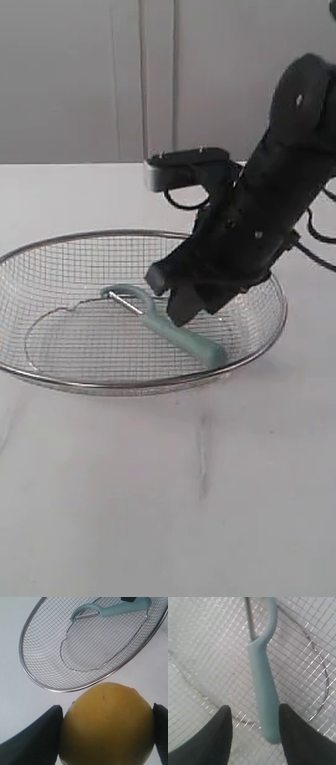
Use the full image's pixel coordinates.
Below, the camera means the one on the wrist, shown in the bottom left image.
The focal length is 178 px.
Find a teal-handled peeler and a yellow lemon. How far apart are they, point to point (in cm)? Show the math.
Teal-handled peeler: pixel (115, 611), depth: about 35.8 cm
Yellow lemon: pixel (107, 725), depth: about 9.0 cm
Offset across the image: about 14.7 cm
Depth offset = 35.8 - 9.0 = 26.8 cm
Distance = sqrt(offset across the image^2 + depth offset^2) = sqrt(14.7^2 + 26.8^2) = 30.6 cm
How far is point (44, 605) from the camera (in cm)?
36.7
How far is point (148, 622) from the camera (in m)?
0.337
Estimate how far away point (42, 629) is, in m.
0.369
